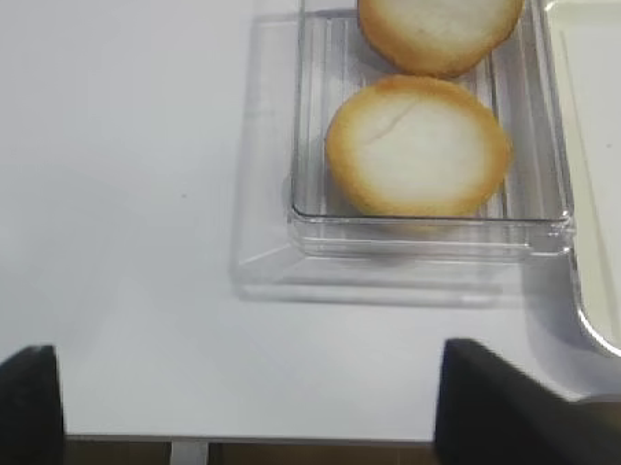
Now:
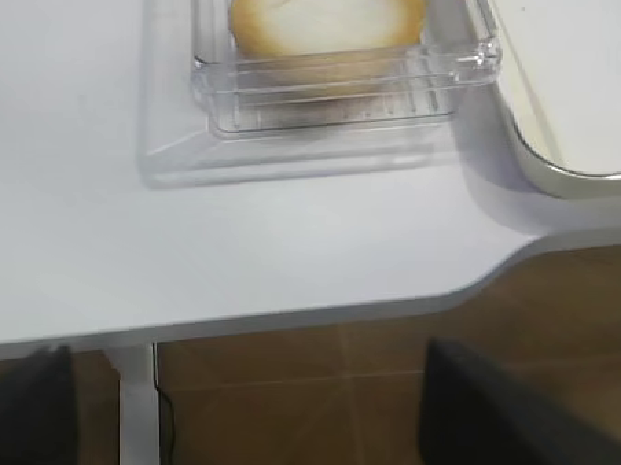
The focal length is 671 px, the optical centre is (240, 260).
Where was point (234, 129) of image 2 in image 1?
[318, 249]
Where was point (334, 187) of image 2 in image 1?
[404, 318]
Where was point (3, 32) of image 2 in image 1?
[117, 118]
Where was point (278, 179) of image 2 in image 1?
[354, 303]
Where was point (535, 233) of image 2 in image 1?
[582, 393]
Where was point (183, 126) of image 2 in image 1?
[272, 238]
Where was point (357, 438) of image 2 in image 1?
hidden
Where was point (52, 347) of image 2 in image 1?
[147, 439]
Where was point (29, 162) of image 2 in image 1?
[135, 258]
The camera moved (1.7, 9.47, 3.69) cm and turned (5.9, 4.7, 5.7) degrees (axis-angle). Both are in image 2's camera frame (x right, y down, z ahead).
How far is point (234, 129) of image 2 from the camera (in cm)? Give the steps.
In image 1: (318, 249)
Lens distortion: small
Without the rotation = (318, 249) rotated by (-5.9, -4.7, -5.7) degrees = (265, 313)
Parallax in y = 313 − 129 = 184 px
Pixels from centre = 313 − 260 = 53 px
Depth = (focal length × move down − pixels from centre × move ahead) ÷ parallax = (671 × 9.47 − 53 × 3.69) ÷ 184 = (6354.37 − 195.57) ÷ 184 = 6158.8 ÷ 184 = 33.5 cm
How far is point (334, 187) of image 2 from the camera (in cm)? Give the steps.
In image 1: (404, 318)
Lens distortion: small
Without the rotation = (404, 318) rotated by (-5.9, -4.7, -5.7) degrees = (357, 373)
Parallax in y = 373 − 187 = 186 px
Pixels from centre = 373 − 260 = 113 px
Depth = (focal length × move down − pixels from centre × move ahead) ÷ parallax = (671 × 9.47 − 113 × 3.69) ÷ 186 = (6354.37 − 416.97) ÷ 186 = 5937.4 ÷ 186 = 31.9 cm
